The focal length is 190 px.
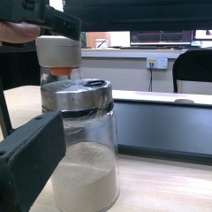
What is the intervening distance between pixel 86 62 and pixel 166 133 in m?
1.667

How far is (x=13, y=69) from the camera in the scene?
1621mm

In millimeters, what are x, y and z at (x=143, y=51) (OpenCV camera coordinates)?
(327, -471, 1635)

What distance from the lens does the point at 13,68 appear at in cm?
162.0

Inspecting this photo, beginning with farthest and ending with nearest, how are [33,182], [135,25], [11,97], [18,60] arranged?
[18,60], [11,97], [135,25], [33,182]

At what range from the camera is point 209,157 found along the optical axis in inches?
9.08

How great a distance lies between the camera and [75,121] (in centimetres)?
15.0

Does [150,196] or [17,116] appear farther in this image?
[17,116]

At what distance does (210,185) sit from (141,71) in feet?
5.131

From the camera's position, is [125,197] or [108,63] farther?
[108,63]

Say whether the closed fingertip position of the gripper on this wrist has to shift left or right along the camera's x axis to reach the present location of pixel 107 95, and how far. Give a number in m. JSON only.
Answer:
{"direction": "left", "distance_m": 0.025}

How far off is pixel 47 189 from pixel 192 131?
0.746 ft

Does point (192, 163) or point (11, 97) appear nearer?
point (192, 163)

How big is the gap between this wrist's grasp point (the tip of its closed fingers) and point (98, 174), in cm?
8.6

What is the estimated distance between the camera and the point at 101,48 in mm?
1934

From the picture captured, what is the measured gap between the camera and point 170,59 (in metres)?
1.577

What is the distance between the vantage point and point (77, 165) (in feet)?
0.532

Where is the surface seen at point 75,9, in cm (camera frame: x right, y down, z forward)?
(-6.4, -20.9, 42.8)

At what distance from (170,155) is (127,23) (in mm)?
284

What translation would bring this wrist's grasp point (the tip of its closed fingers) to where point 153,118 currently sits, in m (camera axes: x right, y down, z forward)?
(0.065, 0.016, 0.253)

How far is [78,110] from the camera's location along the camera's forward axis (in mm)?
147

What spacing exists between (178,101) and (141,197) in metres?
0.338

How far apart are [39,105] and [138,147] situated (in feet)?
1.159

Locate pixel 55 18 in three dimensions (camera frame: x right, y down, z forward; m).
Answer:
(-0.058, -0.102, 0.237)

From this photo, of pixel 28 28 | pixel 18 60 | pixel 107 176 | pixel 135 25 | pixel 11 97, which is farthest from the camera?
pixel 18 60

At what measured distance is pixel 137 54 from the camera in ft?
5.439

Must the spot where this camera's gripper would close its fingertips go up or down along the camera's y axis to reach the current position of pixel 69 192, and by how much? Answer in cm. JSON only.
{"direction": "down", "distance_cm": 6.6}
